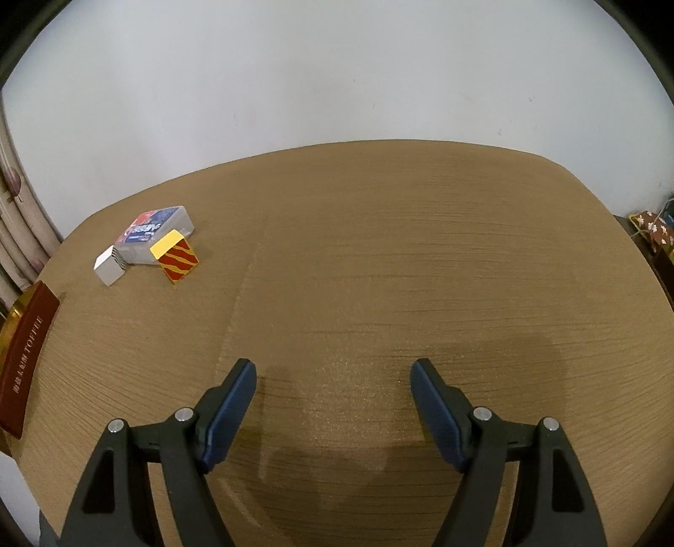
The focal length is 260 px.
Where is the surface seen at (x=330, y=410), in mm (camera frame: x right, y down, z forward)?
(-2, 65, 126)

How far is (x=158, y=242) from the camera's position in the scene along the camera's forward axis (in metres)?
0.196

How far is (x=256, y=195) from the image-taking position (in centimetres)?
28.4

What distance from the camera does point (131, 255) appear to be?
225mm

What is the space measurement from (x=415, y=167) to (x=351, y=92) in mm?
172

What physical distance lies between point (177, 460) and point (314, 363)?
100 mm

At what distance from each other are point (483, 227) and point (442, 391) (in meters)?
0.171

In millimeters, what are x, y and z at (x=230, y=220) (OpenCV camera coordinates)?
(-111, -73, 258)

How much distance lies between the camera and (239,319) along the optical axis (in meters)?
0.174

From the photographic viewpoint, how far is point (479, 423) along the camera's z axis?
0.220 ft

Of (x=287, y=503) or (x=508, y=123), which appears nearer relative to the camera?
(x=287, y=503)

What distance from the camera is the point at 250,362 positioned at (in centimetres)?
11.6

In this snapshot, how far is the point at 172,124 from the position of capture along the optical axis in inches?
13.58

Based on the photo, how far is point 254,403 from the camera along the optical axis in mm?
132

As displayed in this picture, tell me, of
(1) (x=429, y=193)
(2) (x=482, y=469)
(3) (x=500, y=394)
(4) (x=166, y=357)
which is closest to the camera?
(2) (x=482, y=469)

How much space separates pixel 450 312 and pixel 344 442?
100 mm

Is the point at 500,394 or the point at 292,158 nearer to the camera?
the point at 500,394

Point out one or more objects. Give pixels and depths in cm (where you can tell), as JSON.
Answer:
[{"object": "yellow-and-red striped cube", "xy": [177, 261], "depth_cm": 19.9}, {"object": "bare wooden table", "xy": [400, 274], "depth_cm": 17.8}, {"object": "white block", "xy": [110, 265]}, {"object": "blue-red card", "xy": [156, 234], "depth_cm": 20.6}]
